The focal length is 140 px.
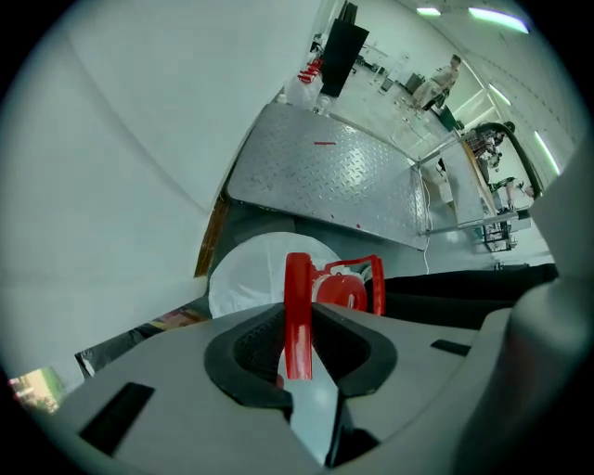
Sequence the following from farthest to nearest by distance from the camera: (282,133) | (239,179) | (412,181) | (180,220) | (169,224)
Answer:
1. (412,181)
2. (282,133)
3. (239,179)
4. (180,220)
5. (169,224)

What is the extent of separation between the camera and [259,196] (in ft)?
1.644

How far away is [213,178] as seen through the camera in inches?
17.33

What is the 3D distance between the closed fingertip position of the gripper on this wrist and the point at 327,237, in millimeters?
603

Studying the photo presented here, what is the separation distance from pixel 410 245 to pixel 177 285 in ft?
3.333

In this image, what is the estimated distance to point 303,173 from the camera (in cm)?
55.0

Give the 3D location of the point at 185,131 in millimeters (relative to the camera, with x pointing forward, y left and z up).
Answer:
(233, 263, 251)

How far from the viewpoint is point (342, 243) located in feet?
2.315

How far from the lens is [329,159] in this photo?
0.590 m

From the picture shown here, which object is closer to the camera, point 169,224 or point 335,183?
point 169,224

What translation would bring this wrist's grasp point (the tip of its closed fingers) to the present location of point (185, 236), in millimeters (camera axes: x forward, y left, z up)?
(262, 353, 53)

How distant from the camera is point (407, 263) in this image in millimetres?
794

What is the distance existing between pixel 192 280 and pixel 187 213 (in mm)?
250

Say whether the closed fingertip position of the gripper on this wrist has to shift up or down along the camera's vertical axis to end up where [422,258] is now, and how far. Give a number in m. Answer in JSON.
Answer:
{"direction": "down", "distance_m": 0.116}

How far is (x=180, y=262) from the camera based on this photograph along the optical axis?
36.3cm

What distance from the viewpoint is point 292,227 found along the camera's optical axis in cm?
63.3

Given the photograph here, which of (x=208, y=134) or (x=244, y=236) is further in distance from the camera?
(x=244, y=236)

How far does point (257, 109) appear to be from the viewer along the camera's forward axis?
0.547 m

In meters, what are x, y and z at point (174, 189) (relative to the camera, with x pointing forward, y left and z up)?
(0.281, 0.306, 0.118)

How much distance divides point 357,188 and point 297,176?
28.4 cm

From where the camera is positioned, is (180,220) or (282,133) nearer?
(180,220)

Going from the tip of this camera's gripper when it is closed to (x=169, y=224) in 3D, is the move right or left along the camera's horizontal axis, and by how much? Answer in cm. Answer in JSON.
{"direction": "left", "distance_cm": 33.9}

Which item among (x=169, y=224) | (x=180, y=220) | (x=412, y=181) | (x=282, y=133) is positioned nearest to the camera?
(x=169, y=224)

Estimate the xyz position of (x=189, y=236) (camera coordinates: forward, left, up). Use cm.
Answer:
(39.5, 34.6, 0.0)

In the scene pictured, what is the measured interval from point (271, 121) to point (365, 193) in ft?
1.879

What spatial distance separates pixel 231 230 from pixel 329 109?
1.887 meters

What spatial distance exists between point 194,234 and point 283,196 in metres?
0.349
